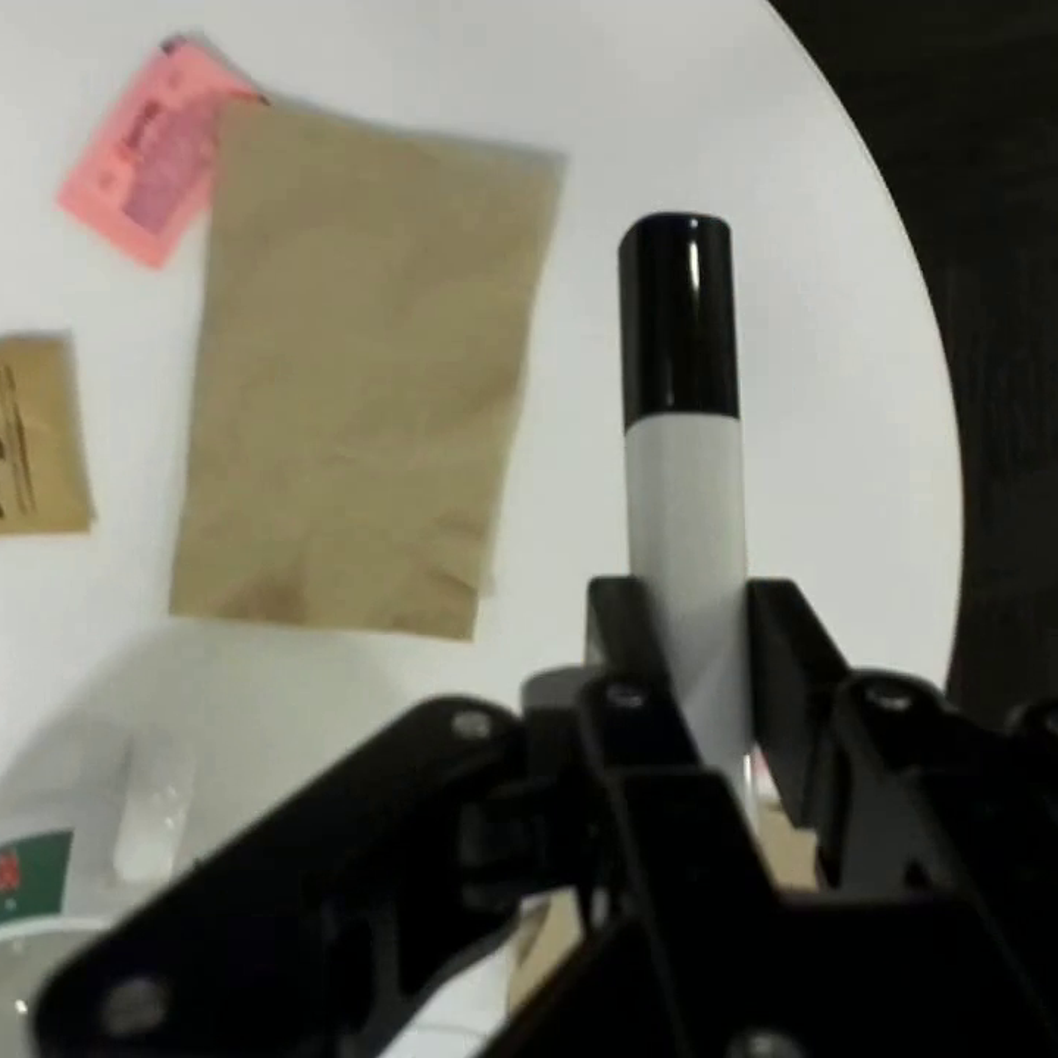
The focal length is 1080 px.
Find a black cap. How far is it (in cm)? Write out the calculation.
Location: (672, 254)
Opposite edges: (622, 322), (734, 318)
Size in pixels = √((734 - 622)² + (322 - 318)²) = 112 px
Actual size ≈ 1.8 cm
Depth = focal length · actual size / size in pixels = 1080 · 1.8 / 112 = 17.4 cm
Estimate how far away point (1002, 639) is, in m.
1.470
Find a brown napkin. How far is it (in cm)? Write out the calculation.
Location: (378, 225)
Opposite edges: (340, 626), (393, 132)
Size in pixels = √((393 - 340)² + (626 - 132)²) = 497 px
Actual size ≈ 16.4 cm
Depth = focal length · actual size / size in pixels = 1080 · 16.4 / 497 = 35.6 cm
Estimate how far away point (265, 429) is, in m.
0.353
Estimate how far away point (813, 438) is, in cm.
40.8
